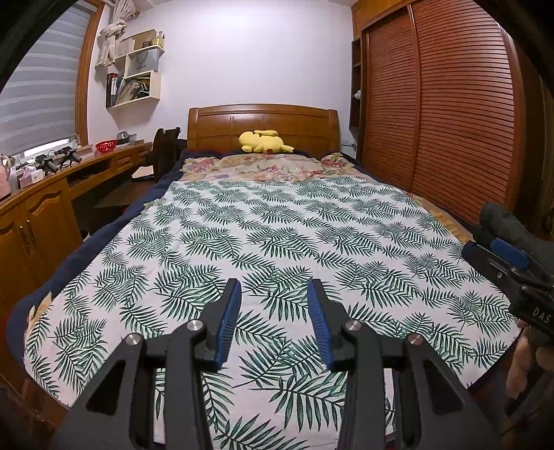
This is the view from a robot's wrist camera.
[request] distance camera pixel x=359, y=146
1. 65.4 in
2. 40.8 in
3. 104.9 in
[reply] 1
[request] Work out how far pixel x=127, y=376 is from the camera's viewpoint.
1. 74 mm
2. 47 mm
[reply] 2
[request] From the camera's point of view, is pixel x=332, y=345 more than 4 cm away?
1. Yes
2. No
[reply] 1
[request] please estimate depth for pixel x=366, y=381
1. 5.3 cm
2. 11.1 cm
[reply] 1
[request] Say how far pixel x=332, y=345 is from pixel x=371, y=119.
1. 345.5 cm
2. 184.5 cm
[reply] 2
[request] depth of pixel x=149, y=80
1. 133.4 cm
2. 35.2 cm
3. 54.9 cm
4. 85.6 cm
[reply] 1
